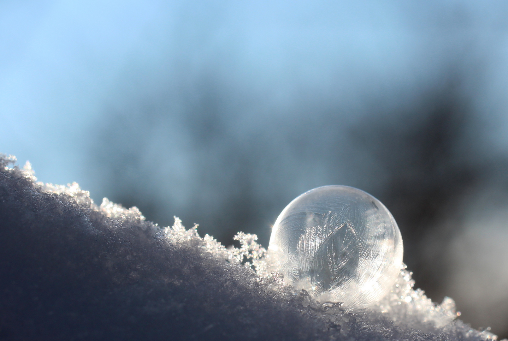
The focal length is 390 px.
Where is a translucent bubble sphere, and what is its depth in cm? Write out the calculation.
Position in the image: (338, 245)
Endpoints: (275, 222), (399, 270)
Apparent size = √((399 − 275)² + (270 − 222)²) = 133 px
Physical size ≈ 3.4 cm
Depth = focal length × physical size / apparent size = 390 × 3.4 / 133 = 10.0 cm
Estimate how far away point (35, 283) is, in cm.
7.4
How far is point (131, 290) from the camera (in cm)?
8.0
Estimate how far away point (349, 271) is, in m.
0.096
